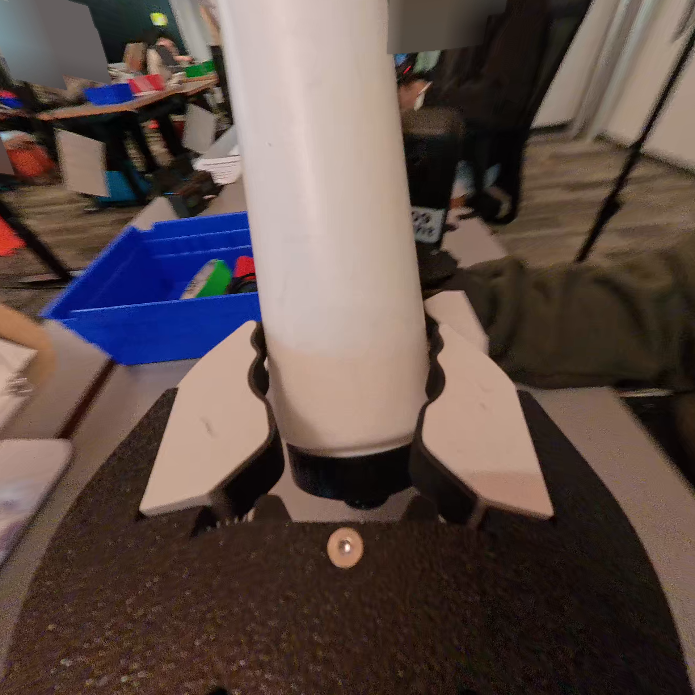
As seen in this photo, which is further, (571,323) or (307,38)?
(571,323)

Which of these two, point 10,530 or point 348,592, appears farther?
point 10,530

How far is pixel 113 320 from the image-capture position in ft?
1.039

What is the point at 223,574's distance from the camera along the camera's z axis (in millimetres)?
46

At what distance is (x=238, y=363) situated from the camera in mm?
97

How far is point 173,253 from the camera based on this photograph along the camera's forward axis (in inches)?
18.71

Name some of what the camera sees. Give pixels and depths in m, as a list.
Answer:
- black screw cap [349,476]: 0.105 m

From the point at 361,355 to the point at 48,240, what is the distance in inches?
141.48

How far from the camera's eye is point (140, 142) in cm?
304.6

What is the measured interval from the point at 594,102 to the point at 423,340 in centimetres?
433.0

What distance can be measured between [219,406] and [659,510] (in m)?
0.328

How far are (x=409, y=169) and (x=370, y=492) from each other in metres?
0.180

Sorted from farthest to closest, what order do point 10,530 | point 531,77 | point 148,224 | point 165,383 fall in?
point 531,77 → point 148,224 → point 165,383 → point 10,530

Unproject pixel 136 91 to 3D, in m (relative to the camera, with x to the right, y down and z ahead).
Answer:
(-1.940, -2.352, 2.678)

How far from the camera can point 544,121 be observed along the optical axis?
3187mm

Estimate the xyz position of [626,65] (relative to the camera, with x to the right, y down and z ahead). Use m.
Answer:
(2.436, -2.465, 2.550)

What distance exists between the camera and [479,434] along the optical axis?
0.074 metres

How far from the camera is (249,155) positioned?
0.102 m
